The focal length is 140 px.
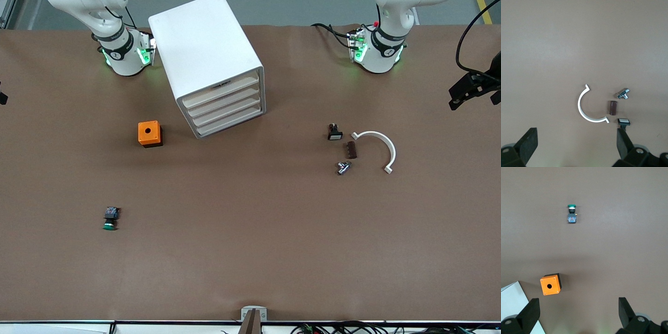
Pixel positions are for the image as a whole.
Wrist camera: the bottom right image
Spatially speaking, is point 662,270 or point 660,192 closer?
point 660,192

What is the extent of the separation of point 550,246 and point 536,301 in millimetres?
520

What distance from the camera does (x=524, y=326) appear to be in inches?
4.62

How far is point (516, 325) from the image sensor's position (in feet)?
0.33

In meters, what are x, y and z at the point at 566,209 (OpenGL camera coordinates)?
(-0.083, 0.188, -0.620)

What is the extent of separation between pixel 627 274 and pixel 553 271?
0.36 m

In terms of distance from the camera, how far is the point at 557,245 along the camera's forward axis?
645mm

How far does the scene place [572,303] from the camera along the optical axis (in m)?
0.68

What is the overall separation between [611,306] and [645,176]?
24.44 inches

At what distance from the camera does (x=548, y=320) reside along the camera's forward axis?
0.70 metres

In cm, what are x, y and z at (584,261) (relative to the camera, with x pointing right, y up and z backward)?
(0.0, -5.1, -64.6)

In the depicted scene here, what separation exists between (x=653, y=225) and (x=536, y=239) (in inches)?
21.73

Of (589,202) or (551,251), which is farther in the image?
(551,251)

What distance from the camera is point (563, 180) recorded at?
1.978ft

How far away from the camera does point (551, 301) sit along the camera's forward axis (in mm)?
686

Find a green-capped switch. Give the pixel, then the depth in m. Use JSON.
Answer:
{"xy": [571, 214], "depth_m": 0.596}

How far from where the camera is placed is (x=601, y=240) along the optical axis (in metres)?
0.63

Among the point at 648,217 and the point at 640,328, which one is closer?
the point at 640,328
